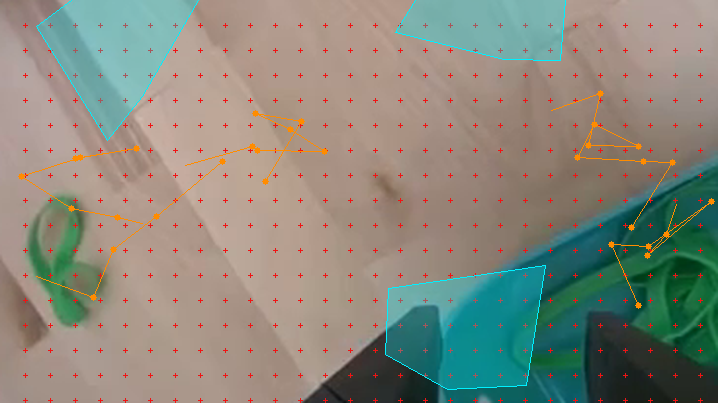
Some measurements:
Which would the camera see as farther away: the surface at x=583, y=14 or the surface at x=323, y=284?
It's the surface at x=323, y=284.
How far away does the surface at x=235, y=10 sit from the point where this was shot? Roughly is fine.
Somewhere near 24 centimetres.
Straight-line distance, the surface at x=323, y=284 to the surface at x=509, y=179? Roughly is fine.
That's roughly 8 centimetres.
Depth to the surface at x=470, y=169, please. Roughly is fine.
About 22 centimetres.
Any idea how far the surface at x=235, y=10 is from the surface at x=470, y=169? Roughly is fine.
About 10 centimetres.
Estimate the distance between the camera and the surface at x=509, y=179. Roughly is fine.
22 centimetres or so.
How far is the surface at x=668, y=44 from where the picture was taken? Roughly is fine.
Close to 19 centimetres.
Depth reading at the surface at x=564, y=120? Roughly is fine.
Estimated at 21 centimetres.
